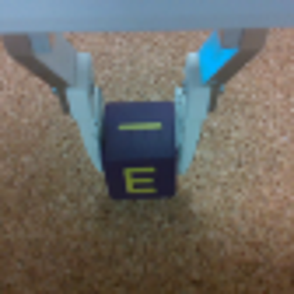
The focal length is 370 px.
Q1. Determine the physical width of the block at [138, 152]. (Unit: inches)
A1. Close to 1.3 inches.

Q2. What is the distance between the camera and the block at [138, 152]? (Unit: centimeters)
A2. Its depth is about 17.3 centimeters.

